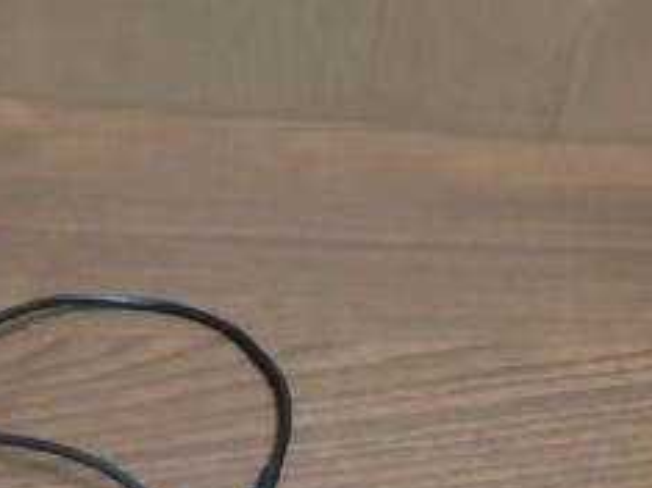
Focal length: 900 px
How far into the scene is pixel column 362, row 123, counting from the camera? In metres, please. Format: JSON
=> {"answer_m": 0.638}
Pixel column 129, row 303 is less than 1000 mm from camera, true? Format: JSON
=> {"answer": true}
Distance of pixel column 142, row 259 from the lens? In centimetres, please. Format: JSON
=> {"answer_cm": 45.1}
